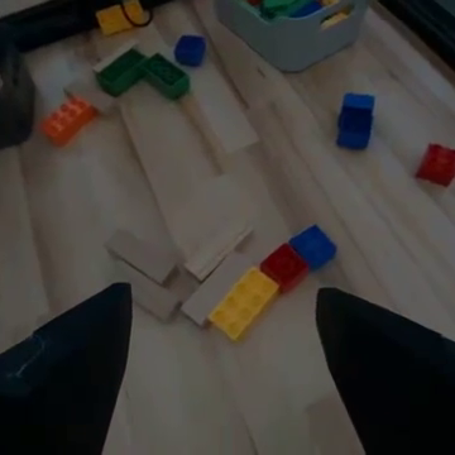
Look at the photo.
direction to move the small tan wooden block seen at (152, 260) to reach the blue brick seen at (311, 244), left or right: right
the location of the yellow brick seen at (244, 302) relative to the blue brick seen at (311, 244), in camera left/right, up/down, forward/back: 64 mm left, 51 mm down and 17 mm back
